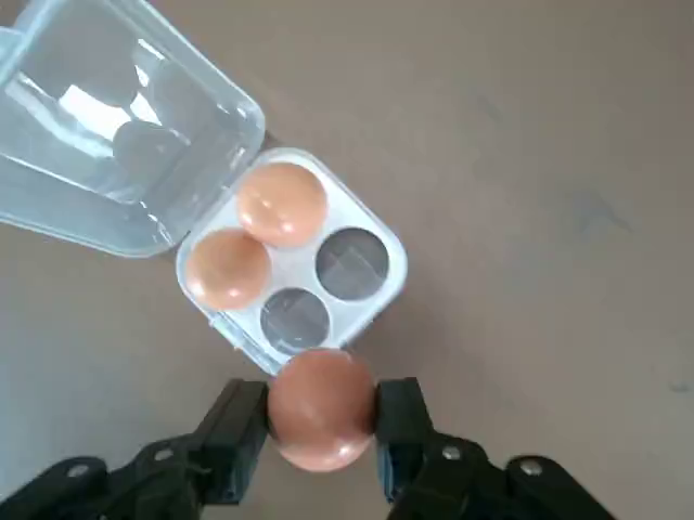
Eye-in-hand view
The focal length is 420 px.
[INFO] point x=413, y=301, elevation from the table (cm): 0.0
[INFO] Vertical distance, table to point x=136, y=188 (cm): 4.0
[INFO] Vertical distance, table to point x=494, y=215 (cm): 0.0
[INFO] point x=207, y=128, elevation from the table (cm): 3.6
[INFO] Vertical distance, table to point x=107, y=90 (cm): 7.7
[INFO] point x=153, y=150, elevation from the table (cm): 4.3
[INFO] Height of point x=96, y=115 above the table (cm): 7.2
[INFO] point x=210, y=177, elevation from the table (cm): 3.3
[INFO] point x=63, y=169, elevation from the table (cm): 6.9
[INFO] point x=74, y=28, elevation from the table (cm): 10.7
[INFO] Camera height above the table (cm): 25.4
